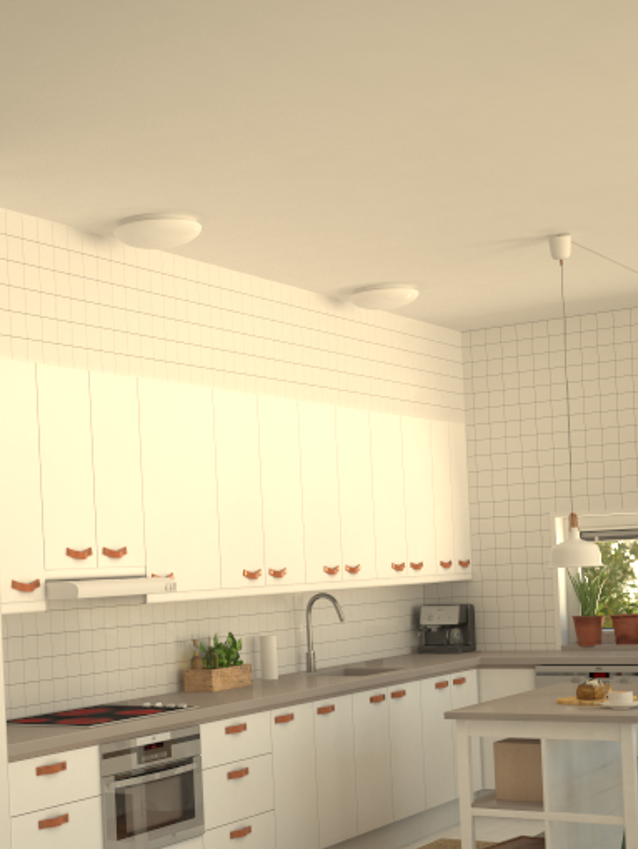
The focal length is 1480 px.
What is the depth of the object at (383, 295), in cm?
757.5
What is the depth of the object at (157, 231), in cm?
590.2
